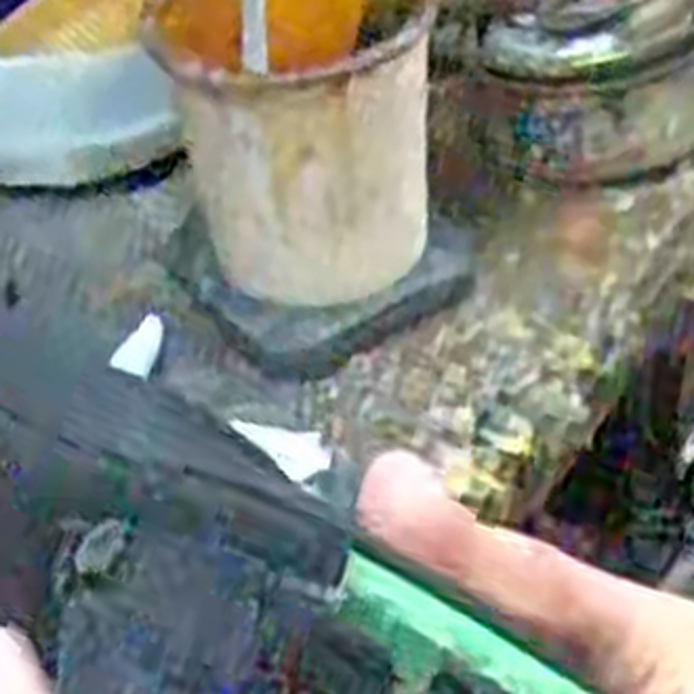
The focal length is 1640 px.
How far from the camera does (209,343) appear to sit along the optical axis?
575mm

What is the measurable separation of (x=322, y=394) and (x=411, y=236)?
0.201 ft

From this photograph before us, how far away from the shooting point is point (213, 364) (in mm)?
570

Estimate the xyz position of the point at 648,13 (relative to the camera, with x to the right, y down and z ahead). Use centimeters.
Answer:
(11.3, -12.6, 60.9)

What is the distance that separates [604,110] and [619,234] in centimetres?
4.6

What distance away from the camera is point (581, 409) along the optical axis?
1.822ft

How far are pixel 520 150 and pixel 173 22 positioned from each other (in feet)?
0.450

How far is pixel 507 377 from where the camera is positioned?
559mm

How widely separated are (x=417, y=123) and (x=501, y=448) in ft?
0.362

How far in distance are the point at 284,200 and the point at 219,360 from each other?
6.7 centimetres

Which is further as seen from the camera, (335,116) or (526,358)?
(526,358)

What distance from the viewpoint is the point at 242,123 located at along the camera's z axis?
0.520m

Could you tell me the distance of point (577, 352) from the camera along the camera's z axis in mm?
569

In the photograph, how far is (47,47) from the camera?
1.991ft

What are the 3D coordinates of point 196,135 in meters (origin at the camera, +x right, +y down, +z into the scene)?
(-0.048, -0.068, 0.534)

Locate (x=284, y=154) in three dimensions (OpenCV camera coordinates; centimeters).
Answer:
(-2.0, -6.1, 52.5)

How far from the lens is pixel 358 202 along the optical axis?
535mm

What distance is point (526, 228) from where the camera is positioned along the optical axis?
608 mm

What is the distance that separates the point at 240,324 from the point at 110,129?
104mm

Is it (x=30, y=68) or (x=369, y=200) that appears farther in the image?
(x=30, y=68)
